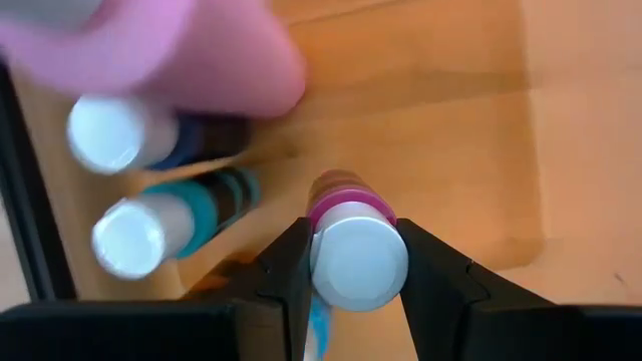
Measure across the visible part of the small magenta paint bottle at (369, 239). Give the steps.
Actual span ≈ 2.3 cm
Edges: (313, 242), (400, 238)
Apparent span = √((400 − 313)² + (242 − 238)²) = 87 px
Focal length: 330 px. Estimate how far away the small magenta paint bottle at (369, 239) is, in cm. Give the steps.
Depth = focal length × actual span ÷ apparent span = 330 × 2.3 ÷ 87 = 8.7 cm
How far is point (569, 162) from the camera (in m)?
0.182
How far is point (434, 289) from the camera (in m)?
0.072
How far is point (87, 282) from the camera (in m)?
0.234
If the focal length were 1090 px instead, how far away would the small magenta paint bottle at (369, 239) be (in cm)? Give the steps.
Depth = focal length × actual span ÷ apparent span = 1090 × 2.3 ÷ 87 = 28.8 cm
